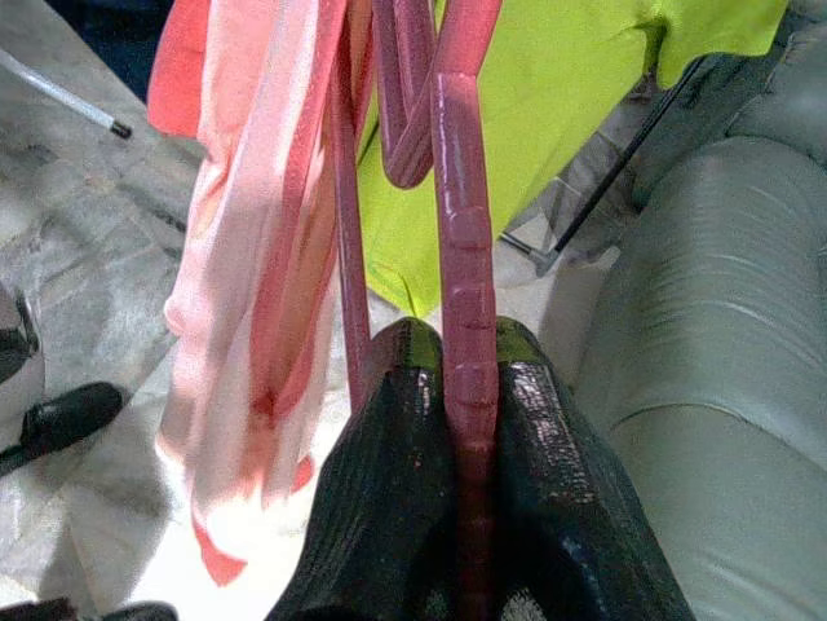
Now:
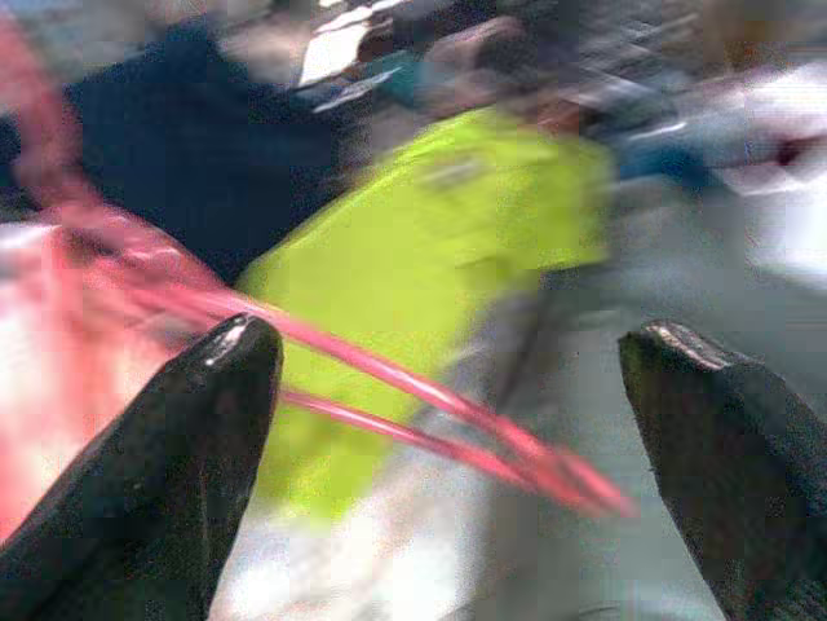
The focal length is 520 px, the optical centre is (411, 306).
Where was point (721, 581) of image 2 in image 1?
on the gripper
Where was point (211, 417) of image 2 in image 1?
on the gripper
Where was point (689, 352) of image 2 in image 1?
on the gripper
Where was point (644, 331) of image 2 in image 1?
on the gripper
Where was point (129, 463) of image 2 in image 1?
on the gripper
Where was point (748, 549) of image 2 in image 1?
on the gripper
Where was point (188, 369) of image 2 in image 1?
on the gripper
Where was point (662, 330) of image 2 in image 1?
on the gripper
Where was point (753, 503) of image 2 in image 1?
on the gripper
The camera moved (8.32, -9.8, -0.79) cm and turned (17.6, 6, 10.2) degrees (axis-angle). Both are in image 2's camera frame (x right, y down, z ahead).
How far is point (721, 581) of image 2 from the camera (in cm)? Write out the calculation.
In image 1: it moves with the camera, so can't triangulate
Estimated depth ≈ 7.5 cm
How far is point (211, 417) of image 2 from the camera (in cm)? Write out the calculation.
In image 1: it moves with the camera, so can't triangulate
Estimated depth ≈ 7.0 cm
